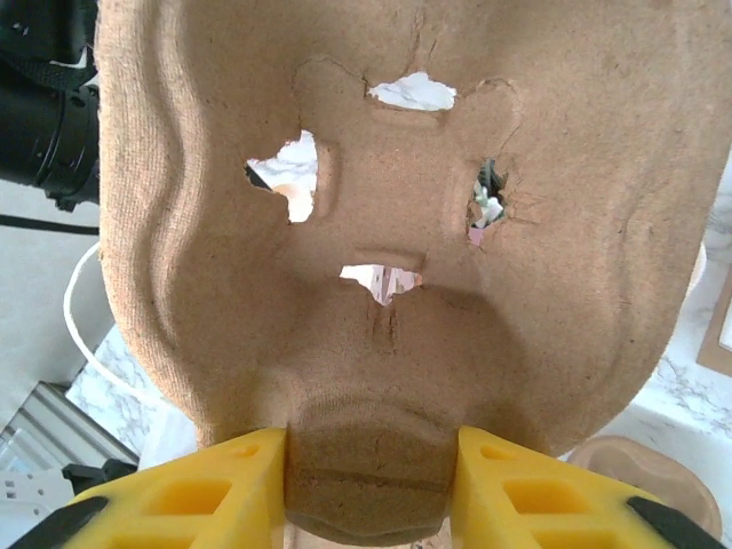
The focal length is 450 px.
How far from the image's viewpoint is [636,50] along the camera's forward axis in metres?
0.075

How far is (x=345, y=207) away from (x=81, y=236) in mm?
713

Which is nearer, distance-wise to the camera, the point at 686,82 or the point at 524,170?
the point at 686,82

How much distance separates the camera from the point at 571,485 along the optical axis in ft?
0.226

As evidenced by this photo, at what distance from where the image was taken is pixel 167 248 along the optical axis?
0.081 meters

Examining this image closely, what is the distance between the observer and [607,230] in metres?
0.081

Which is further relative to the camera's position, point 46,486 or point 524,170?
point 46,486

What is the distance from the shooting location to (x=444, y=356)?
0.099 m

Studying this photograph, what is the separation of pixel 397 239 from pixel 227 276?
0.142 feet

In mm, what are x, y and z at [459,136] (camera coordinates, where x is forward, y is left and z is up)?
(104, -21, 33)

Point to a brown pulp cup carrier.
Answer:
(389,229)

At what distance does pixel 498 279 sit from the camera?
0.106 meters

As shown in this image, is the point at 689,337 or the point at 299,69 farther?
the point at 689,337

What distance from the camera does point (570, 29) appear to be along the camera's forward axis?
3.10 inches

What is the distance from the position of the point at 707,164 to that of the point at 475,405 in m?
0.060

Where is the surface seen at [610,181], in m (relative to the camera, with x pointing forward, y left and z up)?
(0.081, -0.044, 0.018)

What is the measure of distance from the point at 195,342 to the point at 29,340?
74.7 centimetres

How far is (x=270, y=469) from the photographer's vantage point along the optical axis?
0.076 m
